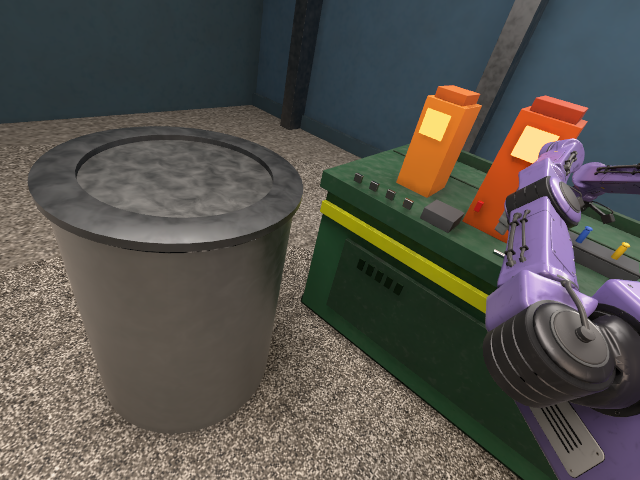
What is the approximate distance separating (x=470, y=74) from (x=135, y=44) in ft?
11.41

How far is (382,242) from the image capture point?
1.39 metres

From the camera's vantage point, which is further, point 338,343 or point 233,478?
point 338,343

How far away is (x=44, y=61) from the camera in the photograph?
3.07 meters

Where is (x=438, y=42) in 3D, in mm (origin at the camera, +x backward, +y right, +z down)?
(-3256, 1164, -1940)

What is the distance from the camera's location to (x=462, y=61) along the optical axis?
318.1 centimetres

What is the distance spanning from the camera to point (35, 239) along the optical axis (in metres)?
1.99

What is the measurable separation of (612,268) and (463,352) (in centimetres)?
59.8

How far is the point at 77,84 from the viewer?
10.986 feet

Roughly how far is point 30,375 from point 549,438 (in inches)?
70.76

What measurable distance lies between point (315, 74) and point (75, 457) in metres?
4.33

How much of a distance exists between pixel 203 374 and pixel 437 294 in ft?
3.04

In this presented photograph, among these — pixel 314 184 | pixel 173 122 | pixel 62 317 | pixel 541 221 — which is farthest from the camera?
pixel 173 122

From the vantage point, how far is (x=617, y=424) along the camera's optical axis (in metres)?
0.37

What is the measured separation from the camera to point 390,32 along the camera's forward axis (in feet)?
11.52

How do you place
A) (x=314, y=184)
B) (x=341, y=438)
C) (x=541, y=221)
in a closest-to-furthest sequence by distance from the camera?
1. (x=541, y=221)
2. (x=341, y=438)
3. (x=314, y=184)

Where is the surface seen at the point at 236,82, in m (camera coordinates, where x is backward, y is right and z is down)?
(-4.721, -1.189, -2.243)

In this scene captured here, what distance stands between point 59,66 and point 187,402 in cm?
361.0

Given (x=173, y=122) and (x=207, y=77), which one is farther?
(x=207, y=77)

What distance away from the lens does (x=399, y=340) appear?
5.019 ft

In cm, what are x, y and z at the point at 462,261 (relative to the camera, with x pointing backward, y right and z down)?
(-119.2, 51.2, 7.7)

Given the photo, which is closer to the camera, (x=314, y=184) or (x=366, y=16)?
(x=314, y=184)

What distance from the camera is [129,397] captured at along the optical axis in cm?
117.8
